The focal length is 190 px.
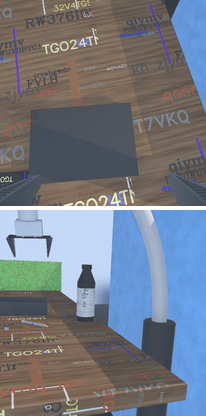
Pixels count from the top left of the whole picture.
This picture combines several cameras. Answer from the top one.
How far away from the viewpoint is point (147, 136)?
327 mm

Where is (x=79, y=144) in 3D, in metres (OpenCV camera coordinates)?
(-0.035, 0.062, 0.284)

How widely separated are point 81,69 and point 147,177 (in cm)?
22.3

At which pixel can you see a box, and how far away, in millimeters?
(82, 143), 284 millimeters

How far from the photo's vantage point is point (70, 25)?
39.0cm

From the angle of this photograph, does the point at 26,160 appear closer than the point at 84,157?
No

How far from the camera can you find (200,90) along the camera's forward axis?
89.9 cm

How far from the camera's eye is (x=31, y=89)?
0.354 m

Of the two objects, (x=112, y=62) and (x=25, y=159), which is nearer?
(x=25, y=159)

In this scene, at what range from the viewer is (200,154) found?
1.040 feet

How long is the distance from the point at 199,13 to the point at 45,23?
68.6 cm

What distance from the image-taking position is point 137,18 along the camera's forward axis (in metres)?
0.392

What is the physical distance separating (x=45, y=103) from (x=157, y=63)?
0.740 ft

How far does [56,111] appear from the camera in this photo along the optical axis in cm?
29.7

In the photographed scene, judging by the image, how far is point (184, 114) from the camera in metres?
0.336

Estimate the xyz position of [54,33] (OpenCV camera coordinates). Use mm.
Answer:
(-98, -141, 385)

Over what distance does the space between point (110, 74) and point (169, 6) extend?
122.2 cm

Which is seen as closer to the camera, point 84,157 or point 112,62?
point 84,157
